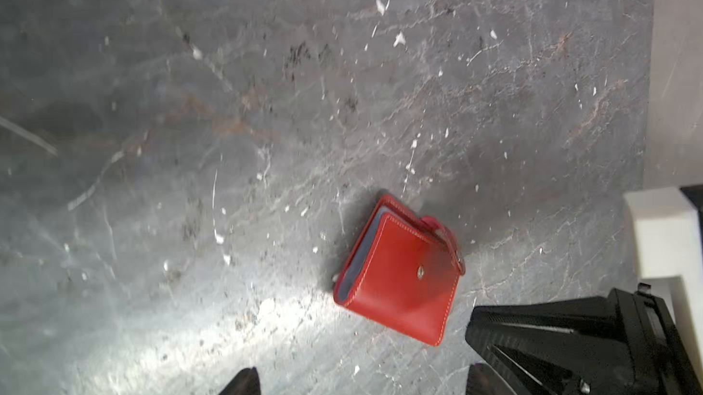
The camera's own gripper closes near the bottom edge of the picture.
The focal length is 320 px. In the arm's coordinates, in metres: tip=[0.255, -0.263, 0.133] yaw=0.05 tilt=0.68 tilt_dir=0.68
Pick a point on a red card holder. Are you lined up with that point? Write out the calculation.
Red card holder: at (406, 266)
Going straight down, the gripper lands at: (250, 277)
Gap right in the picture ~ 0.103 m
Gap up in the picture ~ -0.004 m
Picture right, in the arm's axes = (cos(yaw), sin(yaw)) = (cos(0.05), sin(0.05)) = (0.999, 0.050)
Picture up, in the arm's axes = (-sin(yaw), cos(yaw)) = (-0.050, 0.999)
Move = gap right * picture right + gap up * picture up = 0.103 * (0.999, 0.050) + (-0.004) * (-0.050, 0.999) = (0.103, 0.001) m
New position = tip + move = (0.255, -0.263) + (0.103, 0.001) = (0.358, -0.262) m
Distance to move = sqrt(0.103**2 + 0.001**2) = 0.103 m
Lined up (within 0.02 m)? 0.103 >= 0.02, so no
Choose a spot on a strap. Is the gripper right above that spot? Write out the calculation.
Strap: at (428, 222)
Going straight down, the gripper lands at: (250, 277)
Gap right in the picture ~ 0.138 m
Gap up in the picture ~ 0.022 m
Picture right, in the arm's axes = (cos(yaw), sin(yaw)) = (cos(0.05), sin(0.05)) = (0.999, 0.050)
Picture up, in the arm's axes = (-sin(yaw), cos(yaw)) = (-0.050, 0.999)
Move = gap right * picture right + gap up * picture up = 0.138 * (0.999, 0.050) + 0.022 * (-0.050, 0.999) = (0.137, 0.029) m
New position = tip + move = (0.255, -0.263) + (0.137, 0.029) = (0.392, -0.234) m
Distance to move = sqrt(0.137**2 + 0.029**2) = 0.140 m
Lined up (within 0.02 m)? 0.140 >= 0.02, so no
